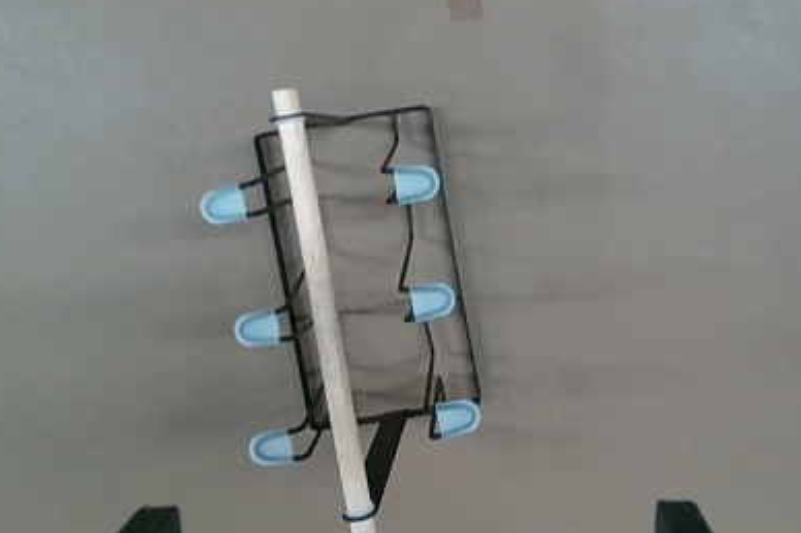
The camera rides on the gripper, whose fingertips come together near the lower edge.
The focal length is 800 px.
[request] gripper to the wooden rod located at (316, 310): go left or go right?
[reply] left
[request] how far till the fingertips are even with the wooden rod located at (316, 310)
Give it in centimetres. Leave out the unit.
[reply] 26.2
